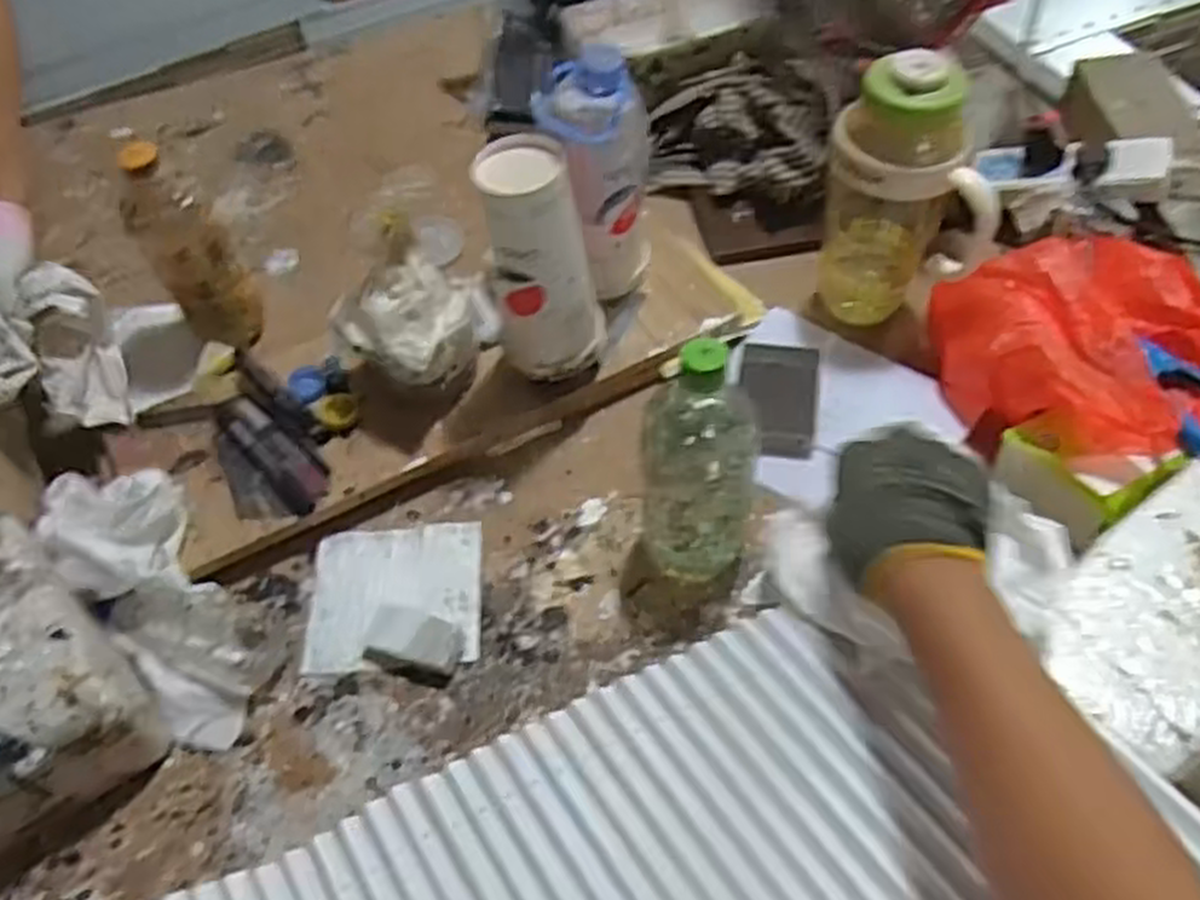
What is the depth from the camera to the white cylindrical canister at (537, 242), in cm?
69.6
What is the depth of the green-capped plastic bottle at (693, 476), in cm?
63.7
